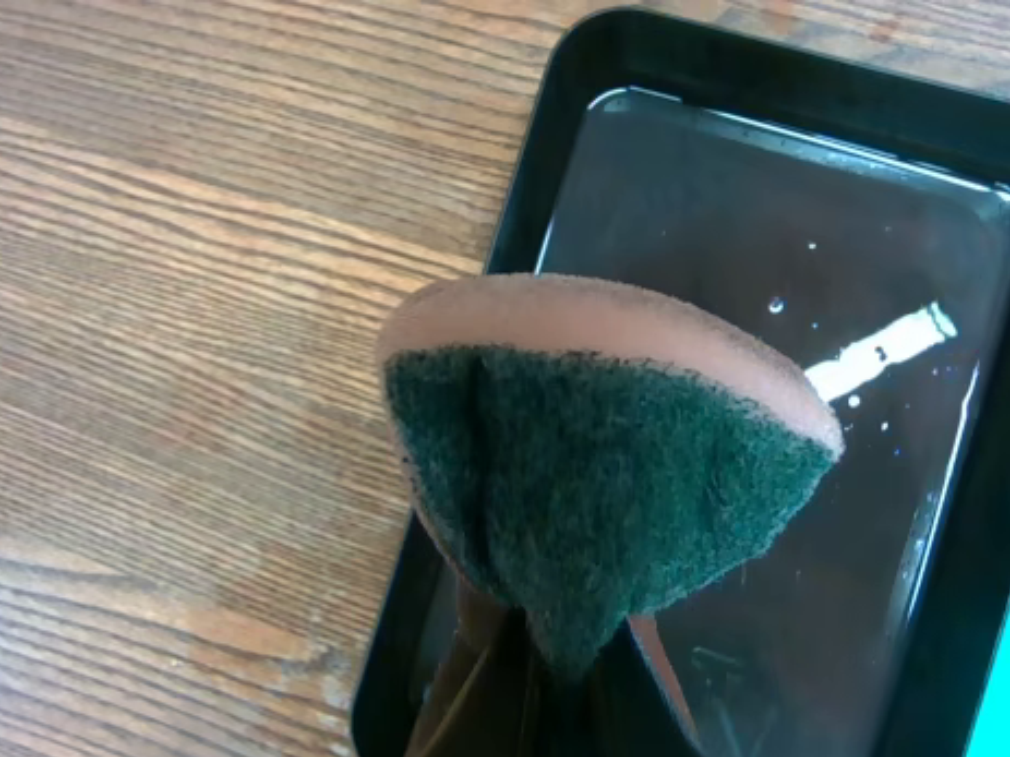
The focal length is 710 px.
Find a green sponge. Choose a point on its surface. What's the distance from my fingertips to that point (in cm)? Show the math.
Where the fingertips would meet: at (556, 645), depth ~ 9.5 cm
Green sponge: at (605, 472), depth ~ 7.8 cm
Ahead = object depth - fingertip depth = 7.8 - 9.5 = -1.7 cm
Right of the fingertips ~ 0.6 cm
Down from the fingertips ~ -2.5 cm
Straight-line distance = sqrt(ahead**2 + right**2 + down**2) = sqrt((-1.7)**2 + 0.6**2 + (-2.5)**2) = 3.1 cm
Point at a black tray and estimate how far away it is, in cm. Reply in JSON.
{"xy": [956, 437], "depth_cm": 25.5}
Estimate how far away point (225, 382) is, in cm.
28.4
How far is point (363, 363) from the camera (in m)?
0.28
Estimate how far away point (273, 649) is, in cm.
27.8
